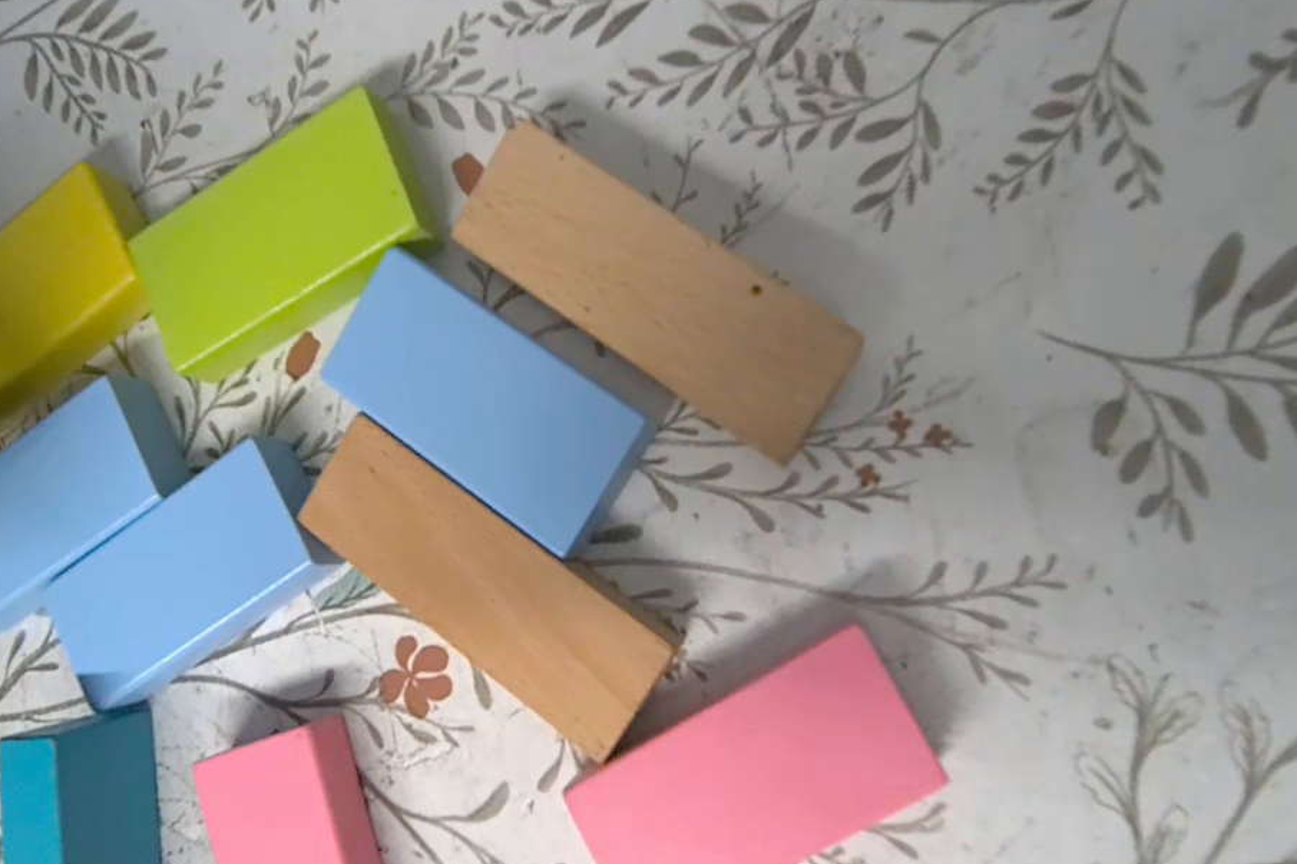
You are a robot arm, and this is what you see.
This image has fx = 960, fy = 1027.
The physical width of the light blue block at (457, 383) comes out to 2.9 centimeters.
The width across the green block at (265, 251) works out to 3.3 centimeters.
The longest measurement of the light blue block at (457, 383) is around 6.2 centimeters.
